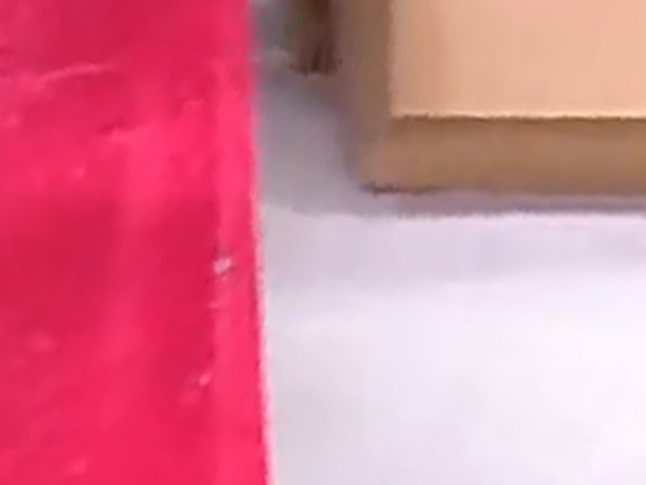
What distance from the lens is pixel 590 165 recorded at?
2.928 metres

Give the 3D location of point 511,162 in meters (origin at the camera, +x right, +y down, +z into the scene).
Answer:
(0.309, -0.131, 2.861)

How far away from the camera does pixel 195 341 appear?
0.838 metres

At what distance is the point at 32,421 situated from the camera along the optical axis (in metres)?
0.769

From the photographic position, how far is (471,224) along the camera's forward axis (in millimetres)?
2812

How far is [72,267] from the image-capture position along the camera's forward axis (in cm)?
91.5

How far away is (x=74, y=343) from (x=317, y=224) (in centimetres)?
182.3

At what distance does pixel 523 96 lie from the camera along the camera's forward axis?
2773mm

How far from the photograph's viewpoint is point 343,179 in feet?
9.298

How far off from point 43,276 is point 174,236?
0.080m

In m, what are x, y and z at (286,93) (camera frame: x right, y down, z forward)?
(-0.064, -0.256, 2.986)

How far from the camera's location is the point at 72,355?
32.18 inches

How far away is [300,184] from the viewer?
2827 millimetres

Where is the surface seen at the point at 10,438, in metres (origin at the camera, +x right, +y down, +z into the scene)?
(-0.140, 0.088, 0.767)

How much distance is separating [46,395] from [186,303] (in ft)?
0.351

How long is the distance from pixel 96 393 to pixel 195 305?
0.297ft
